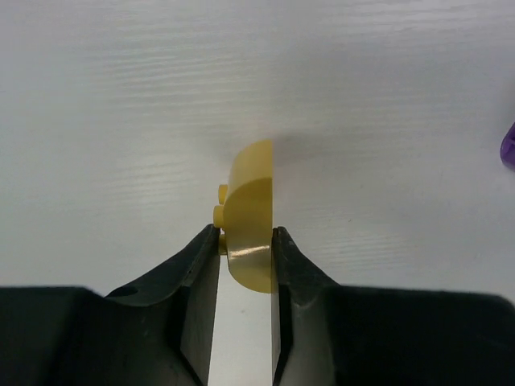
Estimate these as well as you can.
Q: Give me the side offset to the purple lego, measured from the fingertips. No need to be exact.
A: Right: 14 cm
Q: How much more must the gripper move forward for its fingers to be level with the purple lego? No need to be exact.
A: 4 cm
